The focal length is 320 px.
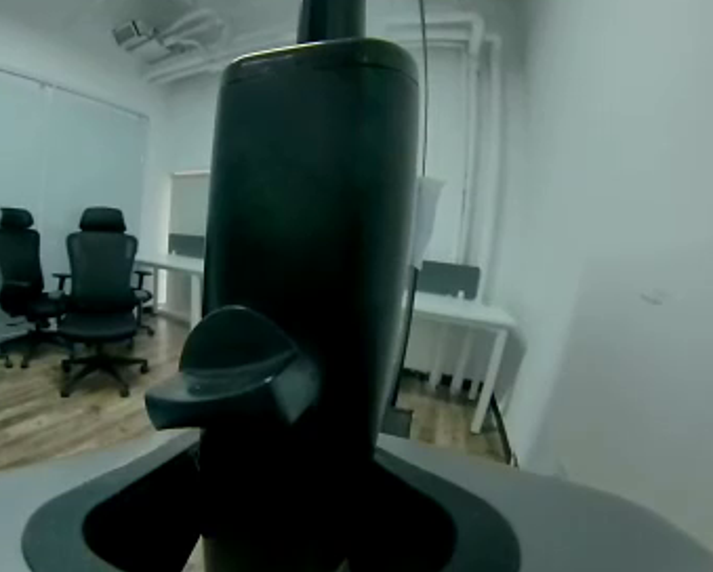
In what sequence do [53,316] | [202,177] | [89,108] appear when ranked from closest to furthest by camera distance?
[53,316], [89,108], [202,177]

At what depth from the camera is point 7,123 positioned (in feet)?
4.399

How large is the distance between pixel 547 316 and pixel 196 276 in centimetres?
243.7

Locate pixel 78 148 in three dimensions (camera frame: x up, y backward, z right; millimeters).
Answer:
(1268, -2023, -2459)

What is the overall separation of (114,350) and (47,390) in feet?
2.488

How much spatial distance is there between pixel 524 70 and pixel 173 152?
3570mm

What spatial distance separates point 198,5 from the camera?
2.266 m

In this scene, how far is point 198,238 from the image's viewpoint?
3.058 meters

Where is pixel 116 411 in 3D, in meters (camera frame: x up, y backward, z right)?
(-0.739, -1.399, -1.306)

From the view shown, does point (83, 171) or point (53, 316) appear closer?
point (53, 316)

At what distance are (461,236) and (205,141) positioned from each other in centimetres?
268.9

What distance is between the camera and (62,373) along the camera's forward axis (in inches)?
60.44

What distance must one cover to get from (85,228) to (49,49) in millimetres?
1789

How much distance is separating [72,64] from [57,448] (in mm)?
3130

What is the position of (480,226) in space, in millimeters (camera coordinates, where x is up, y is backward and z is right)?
(451, -2444, 968)

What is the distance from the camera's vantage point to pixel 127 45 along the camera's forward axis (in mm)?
2155

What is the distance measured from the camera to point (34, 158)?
1.643 m

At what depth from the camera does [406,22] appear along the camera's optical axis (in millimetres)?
2062

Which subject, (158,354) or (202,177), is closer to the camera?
(158,354)

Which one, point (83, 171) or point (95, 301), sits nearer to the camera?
point (95, 301)

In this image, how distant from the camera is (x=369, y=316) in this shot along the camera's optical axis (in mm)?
60

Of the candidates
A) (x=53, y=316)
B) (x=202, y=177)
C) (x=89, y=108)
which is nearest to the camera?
(x=53, y=316)

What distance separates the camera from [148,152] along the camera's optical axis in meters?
2.796
